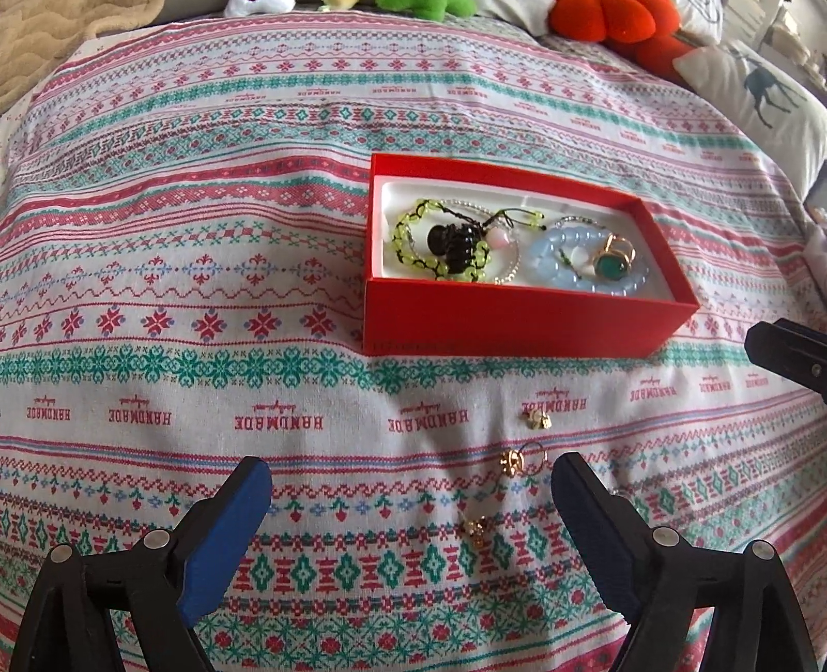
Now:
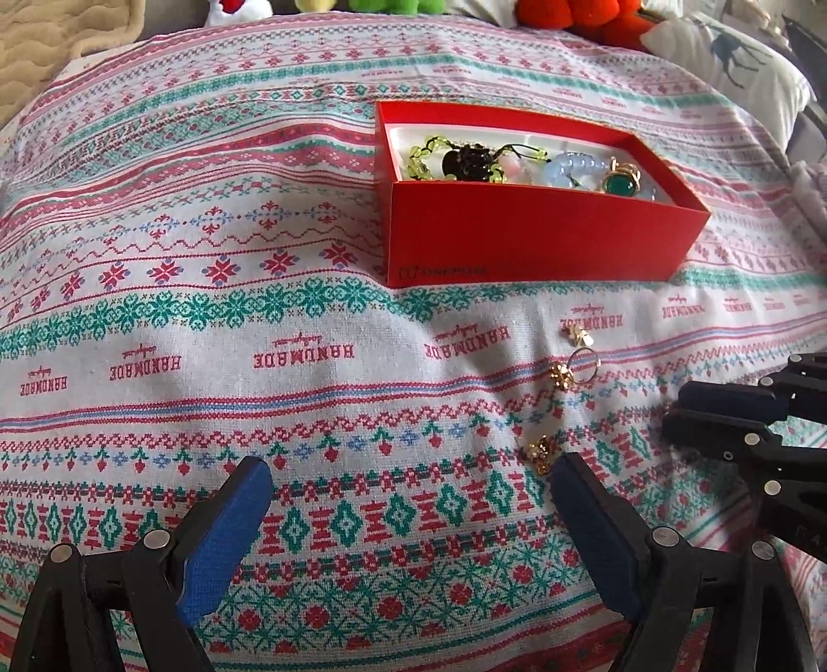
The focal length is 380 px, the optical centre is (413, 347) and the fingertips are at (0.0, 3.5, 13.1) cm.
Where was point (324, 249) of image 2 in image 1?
[305, 315]
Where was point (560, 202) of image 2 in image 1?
[534, 299]
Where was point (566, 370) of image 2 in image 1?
[516, 456]
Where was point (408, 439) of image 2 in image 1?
[361, 509]
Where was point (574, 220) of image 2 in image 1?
[548, 314]
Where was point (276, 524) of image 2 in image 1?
[248, 565]
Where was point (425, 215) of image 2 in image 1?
[397, 305]
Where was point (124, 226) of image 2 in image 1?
[120, 264]
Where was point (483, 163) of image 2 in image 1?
[466, 247]
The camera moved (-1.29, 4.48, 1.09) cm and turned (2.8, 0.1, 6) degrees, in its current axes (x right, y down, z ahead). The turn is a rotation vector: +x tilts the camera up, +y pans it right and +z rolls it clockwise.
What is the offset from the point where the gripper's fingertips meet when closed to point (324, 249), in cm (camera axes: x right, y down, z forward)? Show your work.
Match in image 1: (305, 315)
Lens distortion: small
Without the rotation = (305, 315) rotated by (-2.8, -0.1, -6) degrees = (303, 345)
Parallax in y = 345 − 249 = 96 px
Pixels from centre = 345 − 347 = -2 px
Depth = (focal length × move down − pixels from centre × move ahead) / parallax = (380 × 4.48 − (-2) × 1.09) / 96 = (1702.4 − (-2.18)) / 96 = 1704.58 / 96 = 17.8 cm
Right of the camera ≈ -4.3 cm
Down from the camera ≈ -4.7 cm
From the fingertips = (right, down, depth) − fingertips = (-4.3, -4.7, 17.8) − (0.0, 3.5, 13.1) = (-4.3, -8.2, 4.7) cm
Is that point where the fingertips would close? no
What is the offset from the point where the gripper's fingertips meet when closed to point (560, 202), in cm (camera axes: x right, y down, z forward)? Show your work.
Match in image 1: (534, 299)
Lens distortion: too large to triangulate
Estimated depth ≈ 14.7 cm
Right of the camera ≈ 6.3 cm
Down from the camera ≈ -6.2 cm
From the fingertips = (right, down, depth) − fingertips = (6.3, -6.2, 14.7) − (0.0, 3.5, 13.1) = (6.3, -9.7, 1.6) cm
Is that point where the fingertips would close? no
